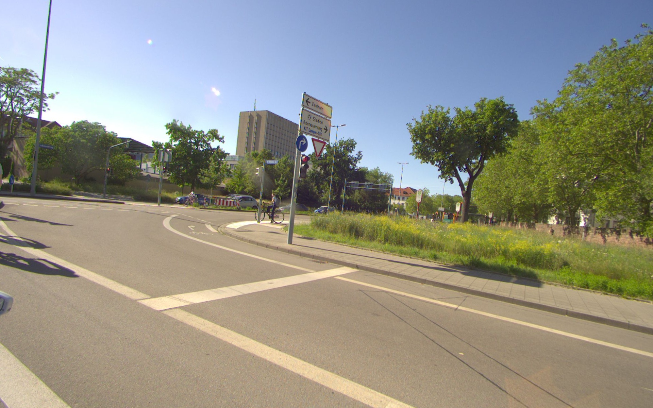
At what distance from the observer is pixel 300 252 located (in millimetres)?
10816

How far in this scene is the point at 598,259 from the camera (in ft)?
40.8

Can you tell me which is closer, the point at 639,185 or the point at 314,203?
the point at 639,185

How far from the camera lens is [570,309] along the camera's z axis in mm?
7215

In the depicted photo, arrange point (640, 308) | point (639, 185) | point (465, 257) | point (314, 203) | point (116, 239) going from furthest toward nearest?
point (314, 203) → point (639, 185) → point (465, 257) → point (116, 239) → point (640, 308)

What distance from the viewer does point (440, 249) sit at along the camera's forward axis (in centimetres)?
1301

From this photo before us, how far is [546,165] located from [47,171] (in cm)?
6348

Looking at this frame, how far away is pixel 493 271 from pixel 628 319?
3.78m

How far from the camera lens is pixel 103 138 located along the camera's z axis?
127 feet

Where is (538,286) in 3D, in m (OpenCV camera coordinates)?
(5.84, 1.96, 9.30)

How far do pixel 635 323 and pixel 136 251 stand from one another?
35.4ft

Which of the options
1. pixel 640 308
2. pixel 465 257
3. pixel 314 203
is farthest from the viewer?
pixel 314 203

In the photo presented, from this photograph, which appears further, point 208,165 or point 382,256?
point 208,165

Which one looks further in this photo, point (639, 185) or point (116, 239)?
point (639, 185)

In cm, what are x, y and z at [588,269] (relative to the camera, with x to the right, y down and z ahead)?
(824, 171, 1064)

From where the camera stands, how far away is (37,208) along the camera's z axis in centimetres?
1420

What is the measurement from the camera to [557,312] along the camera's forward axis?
7.19 metres

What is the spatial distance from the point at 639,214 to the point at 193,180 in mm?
52549

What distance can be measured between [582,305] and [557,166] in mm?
32086

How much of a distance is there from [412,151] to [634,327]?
2094 centimetres

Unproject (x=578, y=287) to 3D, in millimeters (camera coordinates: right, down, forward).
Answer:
(7013, 1998, 9417)

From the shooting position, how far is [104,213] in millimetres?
15300

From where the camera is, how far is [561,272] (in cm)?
1025
